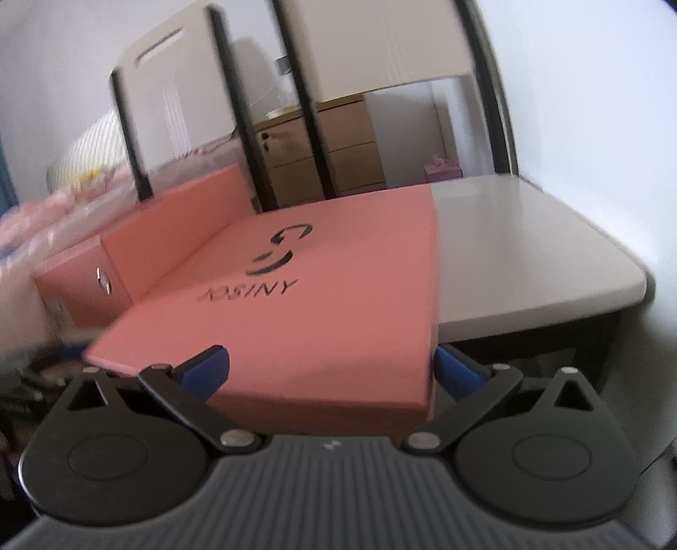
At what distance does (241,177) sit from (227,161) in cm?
57.7

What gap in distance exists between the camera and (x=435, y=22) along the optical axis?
379 millimetres

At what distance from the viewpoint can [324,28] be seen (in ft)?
1.383

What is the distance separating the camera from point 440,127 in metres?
1.243

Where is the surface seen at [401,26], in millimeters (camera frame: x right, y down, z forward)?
(117, -412, 396)

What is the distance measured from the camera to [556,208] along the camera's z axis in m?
0.299

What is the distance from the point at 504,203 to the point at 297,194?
0.815 m

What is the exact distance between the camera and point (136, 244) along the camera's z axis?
12.30 inches

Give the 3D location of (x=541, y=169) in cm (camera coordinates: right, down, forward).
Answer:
(29.3, -14.7, 35.0)

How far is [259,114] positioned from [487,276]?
1.390 m

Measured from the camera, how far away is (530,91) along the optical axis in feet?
0.998

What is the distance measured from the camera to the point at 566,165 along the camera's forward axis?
0.275 meters

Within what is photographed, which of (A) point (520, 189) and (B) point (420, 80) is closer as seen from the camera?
(A) point (520, 189)

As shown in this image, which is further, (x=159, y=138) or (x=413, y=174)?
(x=413, y=174)

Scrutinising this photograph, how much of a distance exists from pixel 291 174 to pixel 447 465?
3.500 ft

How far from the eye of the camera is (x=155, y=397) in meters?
0.070

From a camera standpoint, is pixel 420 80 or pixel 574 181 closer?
pixel 574 181
